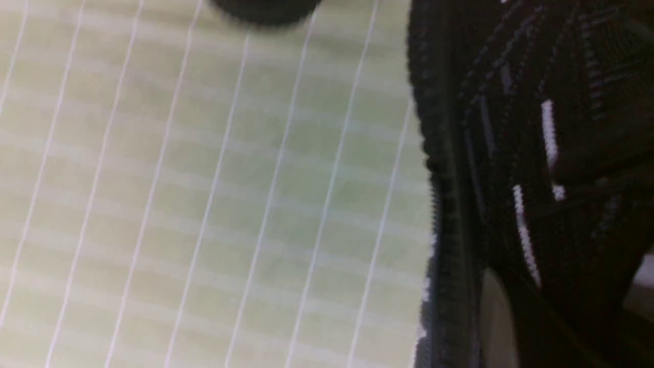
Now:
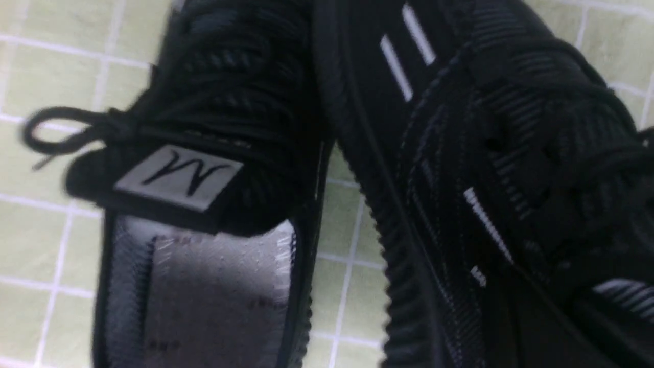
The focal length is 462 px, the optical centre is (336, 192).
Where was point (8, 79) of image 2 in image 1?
out of view
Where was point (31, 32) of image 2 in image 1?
out of view
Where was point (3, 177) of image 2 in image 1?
out of view
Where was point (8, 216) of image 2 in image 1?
out of view
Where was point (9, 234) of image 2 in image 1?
out of view
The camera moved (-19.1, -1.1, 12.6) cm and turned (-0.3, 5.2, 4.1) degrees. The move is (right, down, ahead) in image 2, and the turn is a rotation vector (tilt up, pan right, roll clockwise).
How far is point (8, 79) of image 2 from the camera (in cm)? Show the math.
Match in image 1: out of view, so can't triangulate
Depth: about 25.8 cm
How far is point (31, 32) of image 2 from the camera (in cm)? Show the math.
Match in image 1: out of view, so can't triangulate
Depth: about 25.9 cm
